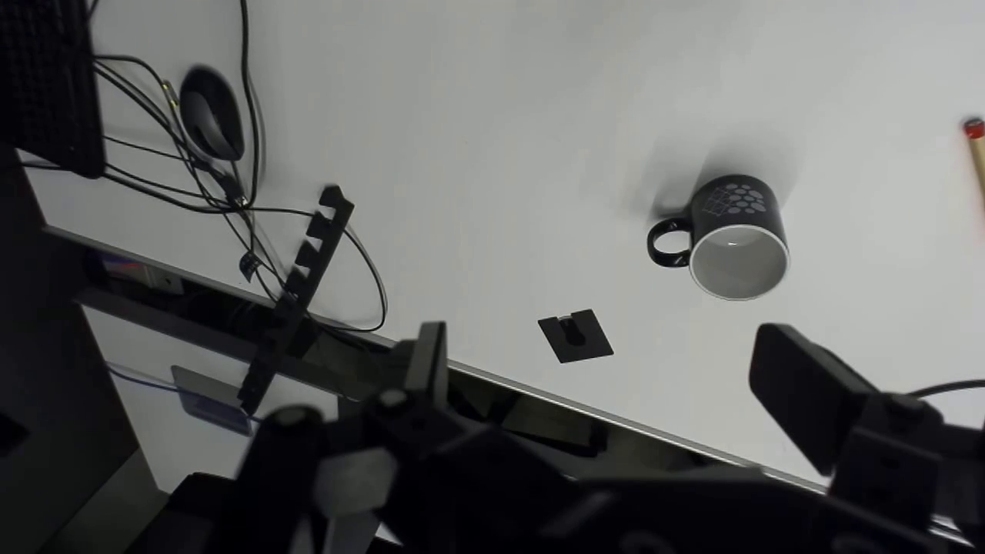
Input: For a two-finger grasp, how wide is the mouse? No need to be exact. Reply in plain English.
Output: Probably around 7 cm.
